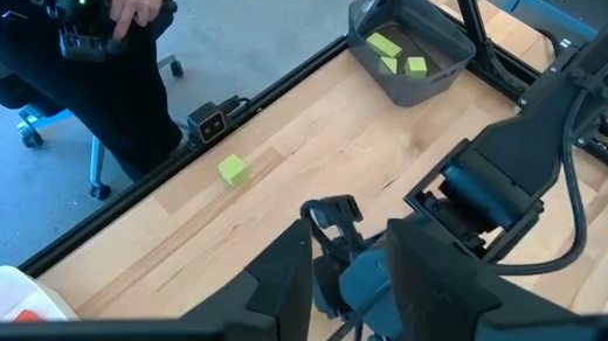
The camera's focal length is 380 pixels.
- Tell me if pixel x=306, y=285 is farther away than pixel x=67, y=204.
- no
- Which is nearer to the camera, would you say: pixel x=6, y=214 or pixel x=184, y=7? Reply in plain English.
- Comparing how far pixel x=6, y=214 and pixel x=184, y=7 are from the camera, the nearer is pixel x=6, y=214.
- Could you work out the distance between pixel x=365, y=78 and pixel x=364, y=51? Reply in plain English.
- A straight line from pixel x=365, y=78 to pixel x=364, y=51 would be 46 millimeters long.
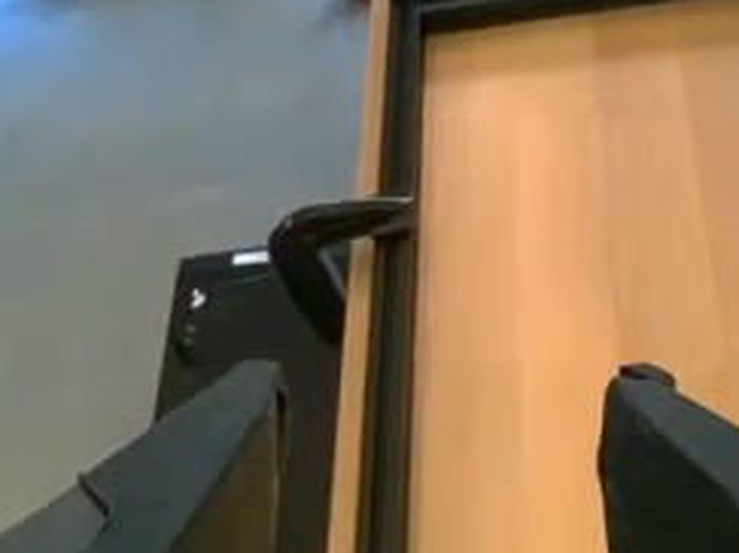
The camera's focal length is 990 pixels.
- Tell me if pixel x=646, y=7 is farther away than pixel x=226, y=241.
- no
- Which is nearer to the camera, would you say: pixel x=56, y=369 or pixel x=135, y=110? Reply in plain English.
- Comparing how far pixel x=56, y=369 and pixel x=135, y=110 are from the camera, the nearer is pixel x=56, y=369.
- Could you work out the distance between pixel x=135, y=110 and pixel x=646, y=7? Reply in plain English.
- A straight line from pixel x=135, y=110 to pixel x=646, y=7 would be 1376 millimeters long.
